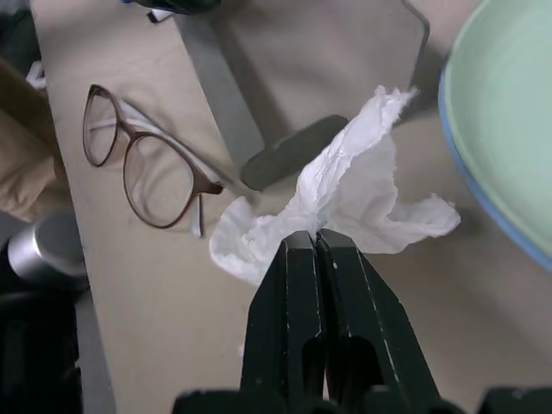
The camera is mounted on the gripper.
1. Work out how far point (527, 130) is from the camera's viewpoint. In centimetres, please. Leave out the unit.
14.5
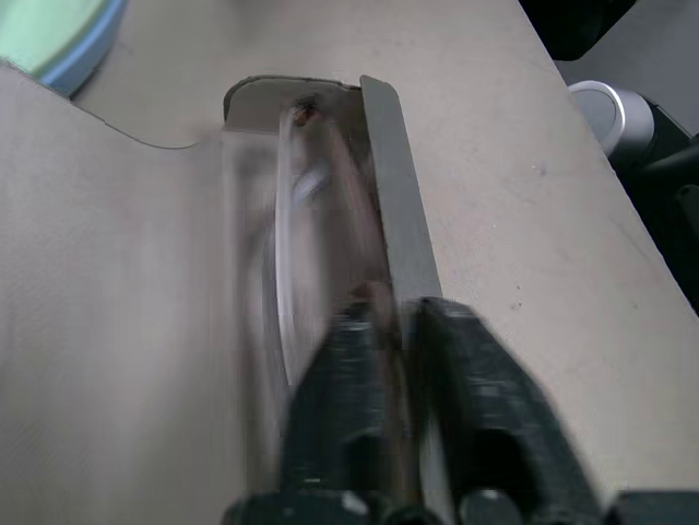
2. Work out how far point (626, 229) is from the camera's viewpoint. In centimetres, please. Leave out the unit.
16.1
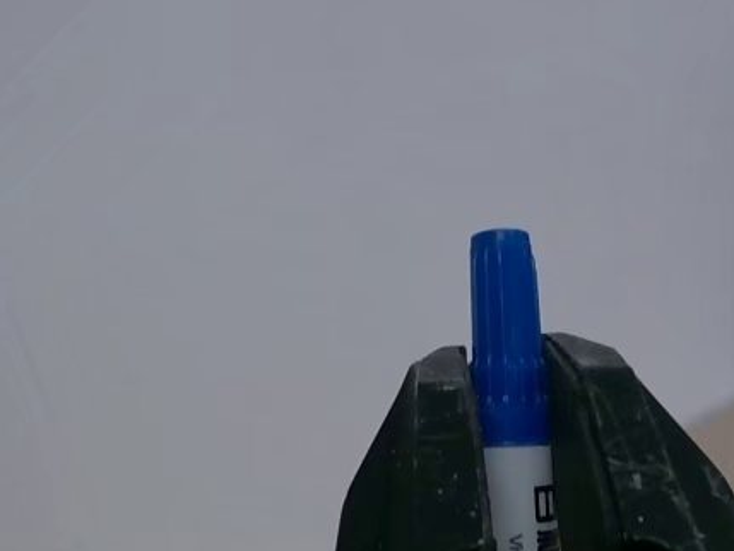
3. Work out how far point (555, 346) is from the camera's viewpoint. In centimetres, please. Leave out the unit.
8.8
